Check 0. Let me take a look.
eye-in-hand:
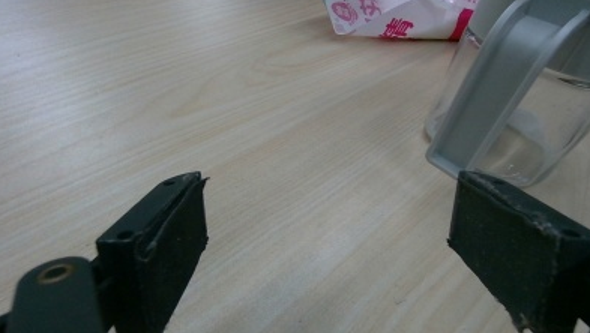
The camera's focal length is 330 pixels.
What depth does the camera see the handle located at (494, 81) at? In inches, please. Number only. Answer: 4.9
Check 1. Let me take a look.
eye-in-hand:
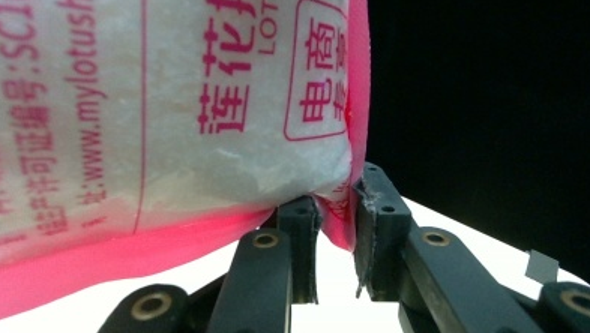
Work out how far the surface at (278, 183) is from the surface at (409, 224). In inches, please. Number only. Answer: 1.3
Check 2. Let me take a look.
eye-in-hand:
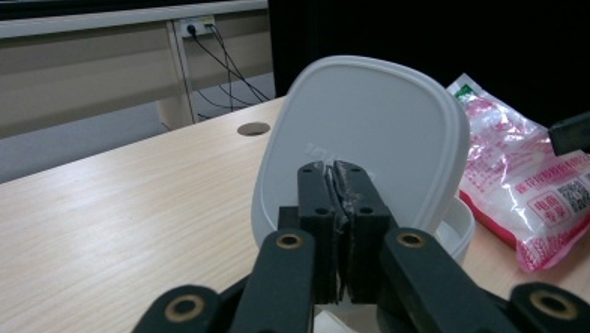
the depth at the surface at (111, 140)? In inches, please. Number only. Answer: 77.8
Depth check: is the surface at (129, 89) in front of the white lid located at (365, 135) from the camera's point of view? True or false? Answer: false
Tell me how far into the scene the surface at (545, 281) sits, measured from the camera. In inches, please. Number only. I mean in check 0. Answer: 2.4
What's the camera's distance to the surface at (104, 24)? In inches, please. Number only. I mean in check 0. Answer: 10.8
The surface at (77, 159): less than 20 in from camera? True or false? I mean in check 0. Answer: true
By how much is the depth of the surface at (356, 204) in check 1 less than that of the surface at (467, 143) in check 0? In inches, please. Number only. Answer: 2.1
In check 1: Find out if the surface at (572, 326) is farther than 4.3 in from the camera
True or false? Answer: false
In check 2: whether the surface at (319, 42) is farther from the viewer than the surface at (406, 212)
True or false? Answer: true
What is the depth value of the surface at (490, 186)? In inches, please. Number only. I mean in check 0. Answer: 3.2
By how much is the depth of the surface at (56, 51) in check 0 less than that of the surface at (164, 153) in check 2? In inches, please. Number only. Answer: 7.8
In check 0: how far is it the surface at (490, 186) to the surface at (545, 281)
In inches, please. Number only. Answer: 1.0
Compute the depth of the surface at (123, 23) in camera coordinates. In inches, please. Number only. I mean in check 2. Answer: 53.9
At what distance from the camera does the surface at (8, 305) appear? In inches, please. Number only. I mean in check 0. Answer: 4.0
